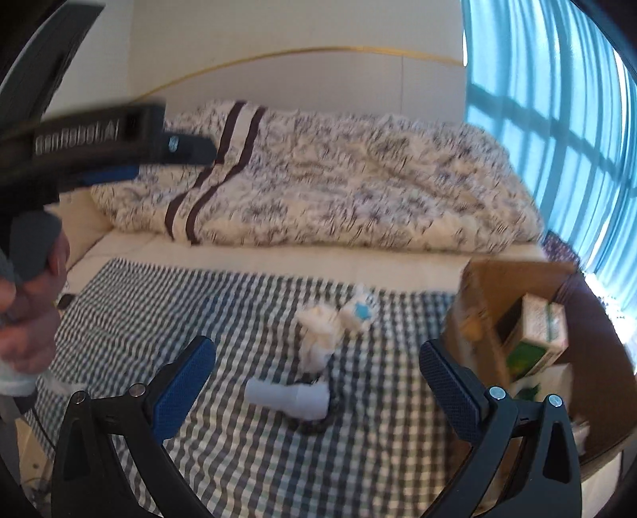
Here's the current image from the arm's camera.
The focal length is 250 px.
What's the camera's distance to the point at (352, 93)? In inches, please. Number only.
37.6

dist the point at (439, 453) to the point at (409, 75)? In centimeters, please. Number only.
132.6

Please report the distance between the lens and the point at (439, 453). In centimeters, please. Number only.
20.0

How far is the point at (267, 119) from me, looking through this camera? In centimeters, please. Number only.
83.3

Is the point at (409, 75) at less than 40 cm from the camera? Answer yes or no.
no

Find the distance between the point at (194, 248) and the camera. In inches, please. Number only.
23.1

